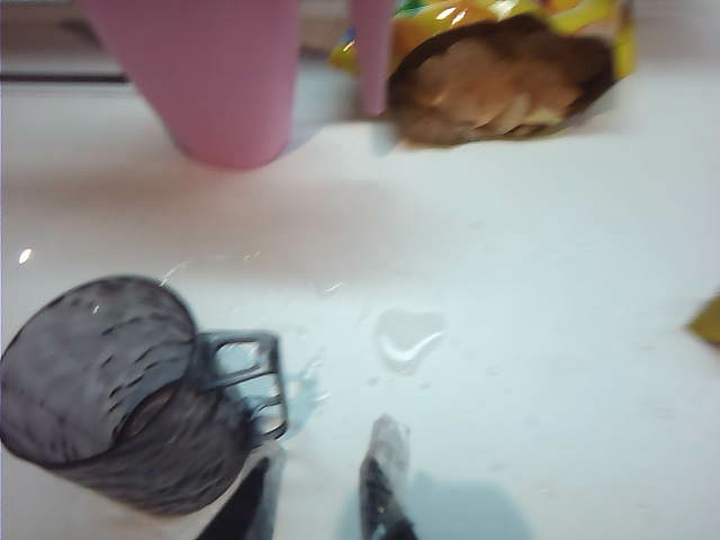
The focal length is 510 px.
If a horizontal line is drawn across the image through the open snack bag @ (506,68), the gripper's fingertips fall below it.
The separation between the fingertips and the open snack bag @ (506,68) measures 35.5 cm.
